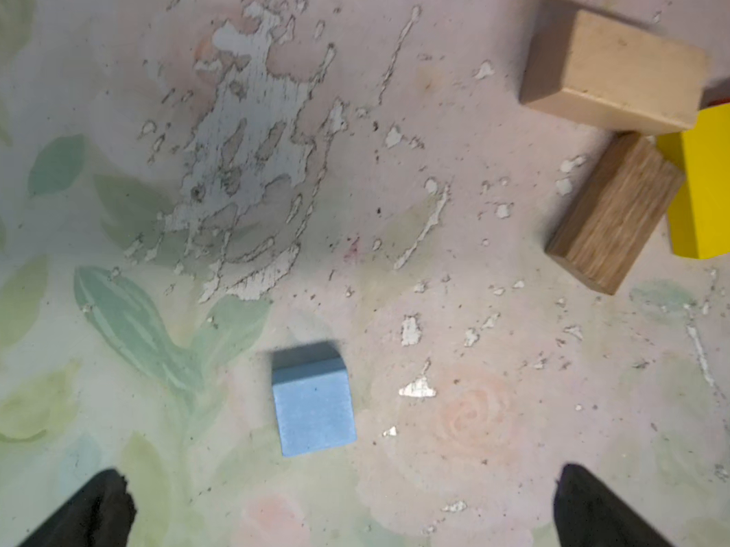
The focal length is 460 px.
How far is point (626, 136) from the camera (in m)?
0.20
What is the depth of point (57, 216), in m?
0.17
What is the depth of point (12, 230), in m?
0.17
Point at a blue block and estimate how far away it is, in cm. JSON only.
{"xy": [310, 389], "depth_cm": 17.9}
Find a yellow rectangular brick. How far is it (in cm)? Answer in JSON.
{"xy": [713, 223], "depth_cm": 19.9}
